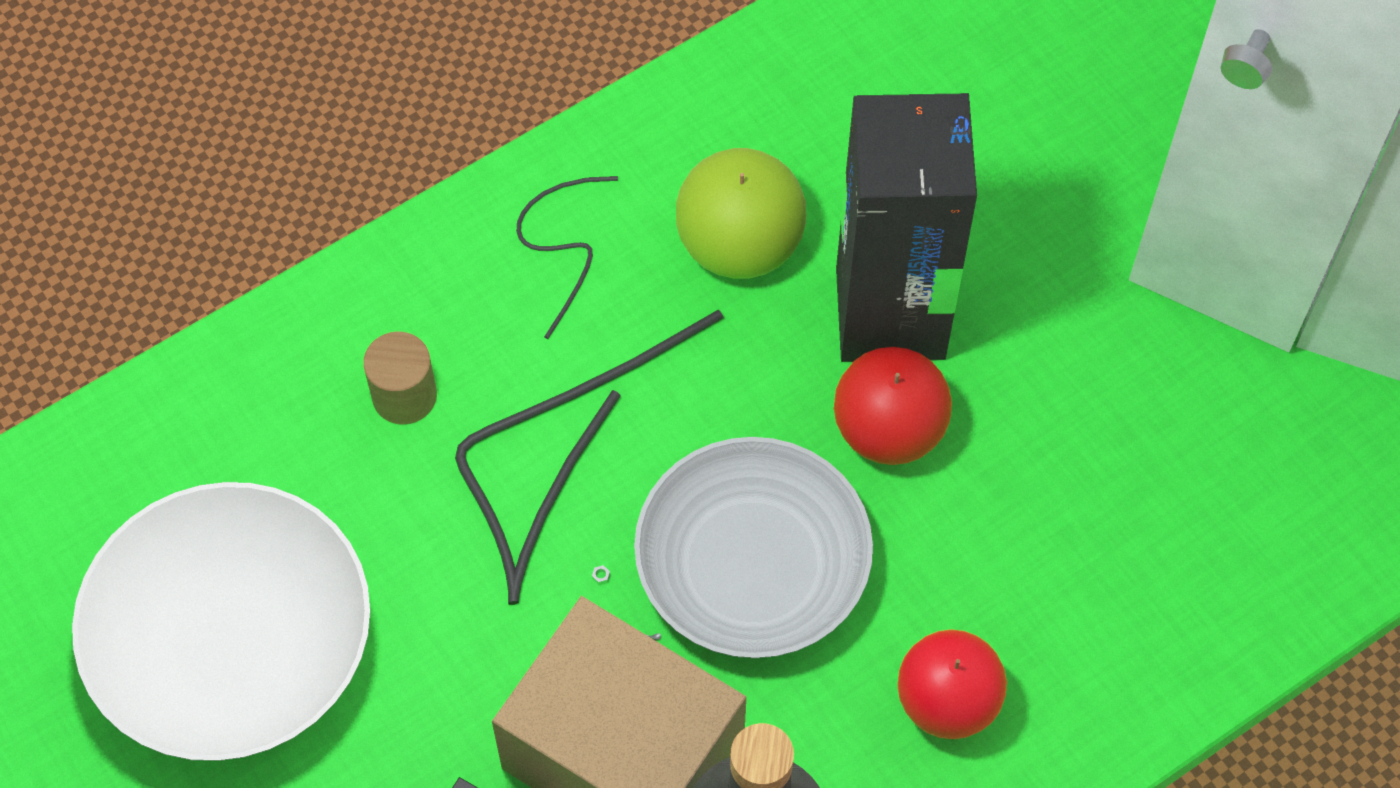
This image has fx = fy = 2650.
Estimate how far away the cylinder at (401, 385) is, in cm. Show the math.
Real size ≈ 6.0 cm
Endpoints: (390, 332), (409, 423)
Size in the image = √((409 - 390)² + (423 - 332)²) = 93 px
Distance from the camera = focal length · real size / size in the image = 2650 · 6.0 / 93 = 171.0 cm
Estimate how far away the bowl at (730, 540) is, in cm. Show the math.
Real size ≈ 14.3 cm
Endpoints: (639, 518), (868, 575)
Size in the image = √((868 - 639)² + (575 - 518)²) = 236 px
Distance from the camera = focal length · real size / size in the image = 2650 · 14.3 / 236 = 160.6 cm
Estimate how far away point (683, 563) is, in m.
1.616
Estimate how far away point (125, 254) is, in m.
2.689
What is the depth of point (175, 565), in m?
1.603
